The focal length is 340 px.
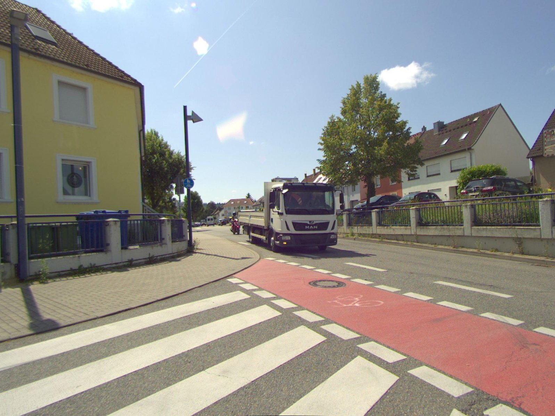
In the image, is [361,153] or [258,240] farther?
[361,153]

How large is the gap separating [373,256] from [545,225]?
531 centimetres

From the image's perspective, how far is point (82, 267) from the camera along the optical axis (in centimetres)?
856

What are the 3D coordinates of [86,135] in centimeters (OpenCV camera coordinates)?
(-792, -290, 1442)

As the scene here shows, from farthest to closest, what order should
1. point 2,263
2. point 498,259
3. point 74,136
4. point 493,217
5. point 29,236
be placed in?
point 74,136 → point 493,217 → point 498,259 → point 29,236 → point 2,263

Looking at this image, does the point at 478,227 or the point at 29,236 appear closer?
the point at 29,236

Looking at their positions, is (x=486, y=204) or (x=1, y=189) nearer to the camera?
(x=1, y=189)

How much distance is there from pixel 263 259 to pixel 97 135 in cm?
969

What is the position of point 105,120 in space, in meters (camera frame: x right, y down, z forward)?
(-7.47, -3.66, 15.12)

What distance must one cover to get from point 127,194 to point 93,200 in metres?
1.58

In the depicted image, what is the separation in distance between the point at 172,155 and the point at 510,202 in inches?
1576

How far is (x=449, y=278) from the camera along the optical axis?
24.2 feet

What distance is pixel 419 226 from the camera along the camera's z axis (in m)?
14.5

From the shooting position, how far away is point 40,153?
513 inches

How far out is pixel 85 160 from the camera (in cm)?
1450

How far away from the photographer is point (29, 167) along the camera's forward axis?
41.8 ft

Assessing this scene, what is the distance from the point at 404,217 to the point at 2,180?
1581 cm

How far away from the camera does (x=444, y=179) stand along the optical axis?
3925 cm

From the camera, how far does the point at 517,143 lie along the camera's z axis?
128ft

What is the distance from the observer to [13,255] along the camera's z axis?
24.7 ft

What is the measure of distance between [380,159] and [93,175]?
14.8m

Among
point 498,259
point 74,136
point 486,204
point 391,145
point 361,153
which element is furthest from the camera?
point 361,153

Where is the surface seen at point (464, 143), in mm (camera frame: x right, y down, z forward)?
(20288, -6763, 36640)
